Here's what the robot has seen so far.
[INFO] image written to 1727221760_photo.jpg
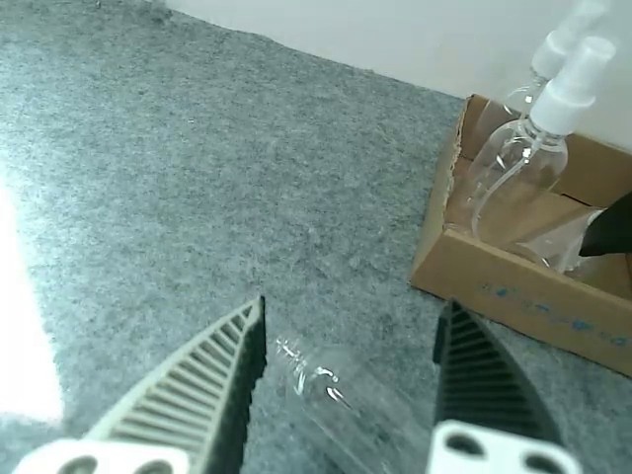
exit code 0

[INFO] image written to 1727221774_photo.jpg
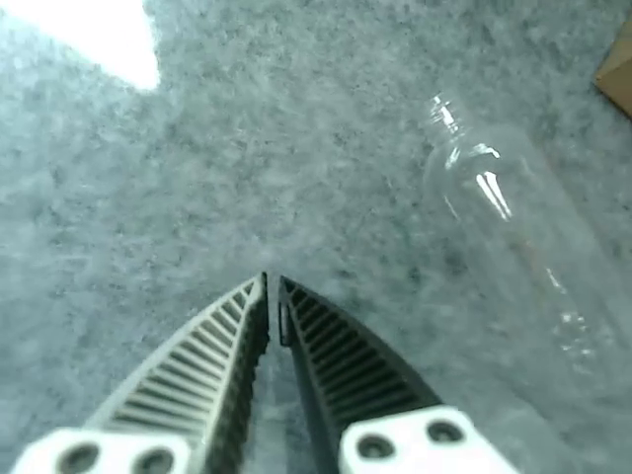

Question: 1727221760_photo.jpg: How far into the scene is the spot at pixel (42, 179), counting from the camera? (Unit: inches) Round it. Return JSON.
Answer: {"answer_in": 12}

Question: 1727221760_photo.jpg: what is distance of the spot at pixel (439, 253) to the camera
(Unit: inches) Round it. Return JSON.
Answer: {"answer_in": 11}

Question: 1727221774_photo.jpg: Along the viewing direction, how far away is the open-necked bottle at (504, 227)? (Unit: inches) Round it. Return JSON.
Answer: {"answer_in": 7}

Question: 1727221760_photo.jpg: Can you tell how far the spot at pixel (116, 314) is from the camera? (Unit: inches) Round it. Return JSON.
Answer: {"answer_in": 10}

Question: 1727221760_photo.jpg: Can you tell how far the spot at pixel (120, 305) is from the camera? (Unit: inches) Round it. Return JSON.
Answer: {"answer_in": 10}

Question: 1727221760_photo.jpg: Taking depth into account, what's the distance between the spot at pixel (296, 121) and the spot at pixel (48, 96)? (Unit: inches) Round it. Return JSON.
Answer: {"answer_in": 8}

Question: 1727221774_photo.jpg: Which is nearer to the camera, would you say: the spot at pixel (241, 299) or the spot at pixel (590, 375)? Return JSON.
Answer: {"answer": "spot at pixel (241, 299)"}

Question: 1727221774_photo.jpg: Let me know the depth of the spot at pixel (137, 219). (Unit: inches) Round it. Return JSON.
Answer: {"answer_in": 6}

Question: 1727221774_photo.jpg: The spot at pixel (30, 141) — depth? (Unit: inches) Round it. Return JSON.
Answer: {"answer_in": 5}

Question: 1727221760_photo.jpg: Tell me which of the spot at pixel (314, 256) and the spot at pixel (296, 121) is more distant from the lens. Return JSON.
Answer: {"answer": "spot at pixel (296, 121)"}

